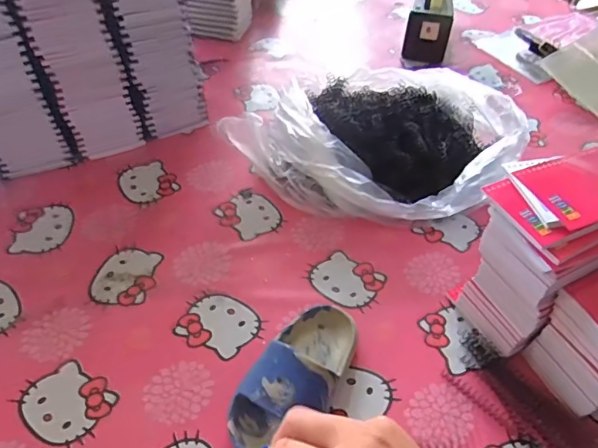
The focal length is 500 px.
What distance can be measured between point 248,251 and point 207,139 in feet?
0.755

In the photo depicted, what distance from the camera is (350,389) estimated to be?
1.634 feet

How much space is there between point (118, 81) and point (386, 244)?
16.13 inches

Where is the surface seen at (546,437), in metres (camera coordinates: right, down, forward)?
(0.235, 0.203, 0.463)

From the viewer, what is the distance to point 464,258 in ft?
2.019

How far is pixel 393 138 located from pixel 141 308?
36.9 cm

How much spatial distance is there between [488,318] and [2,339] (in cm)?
51.4

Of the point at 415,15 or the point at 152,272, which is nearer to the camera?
the point at 152,272

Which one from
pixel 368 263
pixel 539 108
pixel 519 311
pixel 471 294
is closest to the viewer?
pixel 519 311

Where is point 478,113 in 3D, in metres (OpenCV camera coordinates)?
(0.255, -0.156, 0.710)

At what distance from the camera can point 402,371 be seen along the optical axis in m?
0.512

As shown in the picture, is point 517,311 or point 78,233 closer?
point 517,311

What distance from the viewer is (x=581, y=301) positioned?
1.421 ft

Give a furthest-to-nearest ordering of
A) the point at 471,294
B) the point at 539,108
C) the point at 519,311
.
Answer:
1. the point at 539,108
2. the point at 471,294
3. the point at 519,311

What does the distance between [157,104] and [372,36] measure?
1.621 feet

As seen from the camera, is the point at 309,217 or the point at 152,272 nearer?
the point at 152,272

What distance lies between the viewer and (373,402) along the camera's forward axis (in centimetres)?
49.1

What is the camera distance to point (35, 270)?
586 millimetres

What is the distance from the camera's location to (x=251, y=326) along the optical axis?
0.544 meters

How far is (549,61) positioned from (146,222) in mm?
823

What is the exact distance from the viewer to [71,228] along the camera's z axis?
0.636 m

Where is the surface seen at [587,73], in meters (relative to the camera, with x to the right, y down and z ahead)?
(0.541, -0.281, 0.932)

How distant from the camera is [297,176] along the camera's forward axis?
64.5 cm
